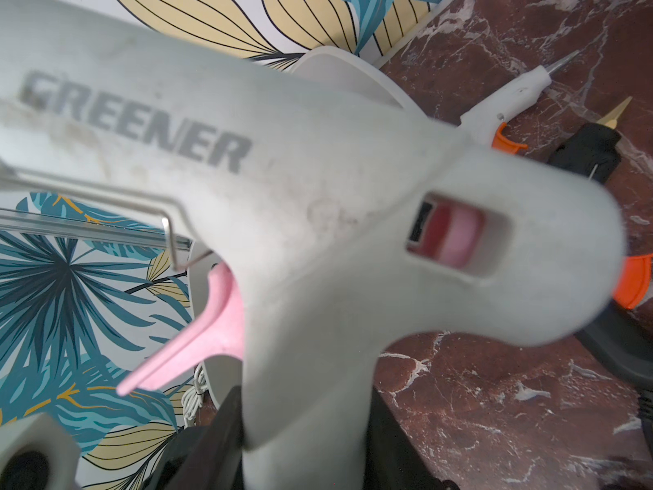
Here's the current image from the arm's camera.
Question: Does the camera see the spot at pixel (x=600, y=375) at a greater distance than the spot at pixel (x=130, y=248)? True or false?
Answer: False.

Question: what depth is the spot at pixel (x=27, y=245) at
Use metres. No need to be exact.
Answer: That's 0.54 m.

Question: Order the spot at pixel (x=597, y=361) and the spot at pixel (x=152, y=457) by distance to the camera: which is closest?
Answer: The spot at pixel (x=597, y=361), it seems.

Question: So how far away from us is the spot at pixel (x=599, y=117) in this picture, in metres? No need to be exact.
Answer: It's about 0.25 m away.

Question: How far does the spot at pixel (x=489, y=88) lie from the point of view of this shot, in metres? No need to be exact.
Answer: About 0.31 m.

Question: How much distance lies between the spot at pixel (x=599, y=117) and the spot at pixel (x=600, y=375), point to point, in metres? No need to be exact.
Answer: About 0.20 m, straight-line.

